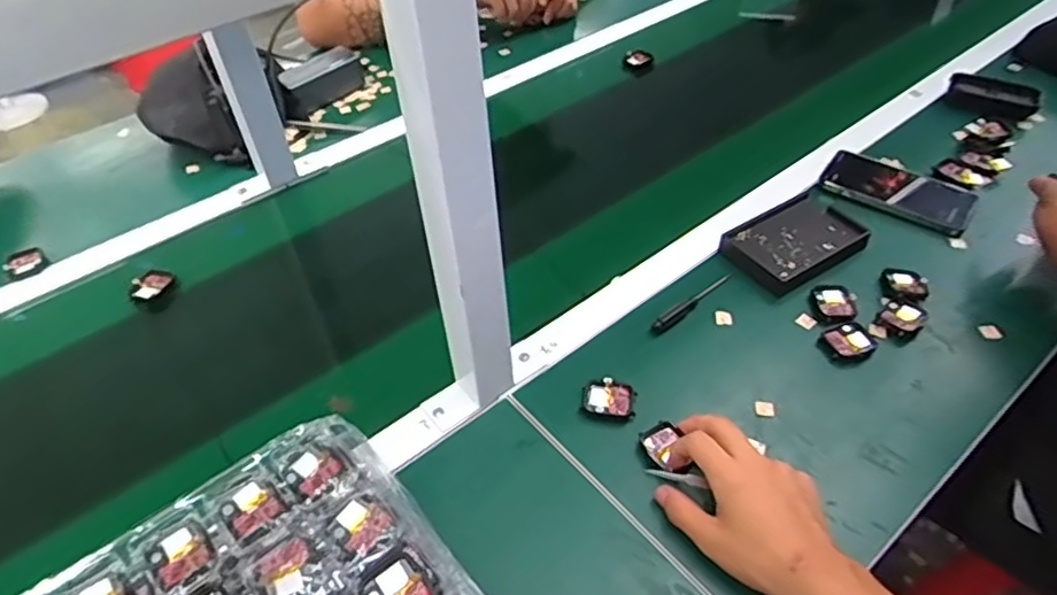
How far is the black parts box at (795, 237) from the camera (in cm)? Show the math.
Edge pixels: (720, 251), (870, 233)
Real span ≈ 16.7 cm
Span in pixels = √((870 - 720)² + (251 - 233)²) = 151 px
Focal length ≈ 680 px
Distance = focal length · real span / span in pixels = 680 · 16.7 / 151 = 75.2 cm
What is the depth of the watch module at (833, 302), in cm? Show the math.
Edge pixels: (810, 305), (856, 305)
Real span ≈ 4.6 cm
Span in pixels = 856 - 810 = 46 px
Distance = focal length · real span / span in pixels = 680 · 4.6 / 46 = 68.0 cm
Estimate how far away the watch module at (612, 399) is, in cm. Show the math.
Edge pixels: (581, 399), (635, 399)
Real span ≈ 4.9 cm
Span in pixels = 635 - 581 = 54 px
Distance = focal length · real span / span in pixels = 680 · 4.9 / 54 = 61.7 cm
